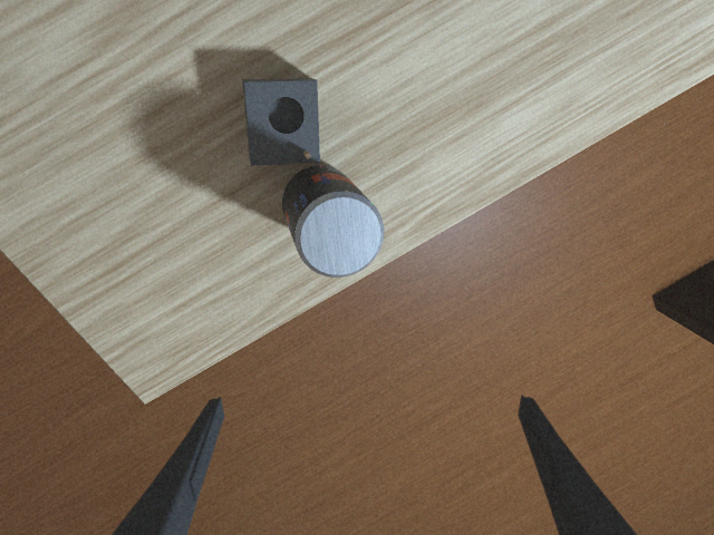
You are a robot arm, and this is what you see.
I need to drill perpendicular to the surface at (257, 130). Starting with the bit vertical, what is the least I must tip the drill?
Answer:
roughly 0°
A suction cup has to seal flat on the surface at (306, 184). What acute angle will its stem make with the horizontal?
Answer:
roughly 0°
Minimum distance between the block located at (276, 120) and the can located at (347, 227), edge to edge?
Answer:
roughly 0.4 inches
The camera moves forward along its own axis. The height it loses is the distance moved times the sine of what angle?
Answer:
roughly 64°
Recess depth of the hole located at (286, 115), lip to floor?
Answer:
roughly 0.7 inches
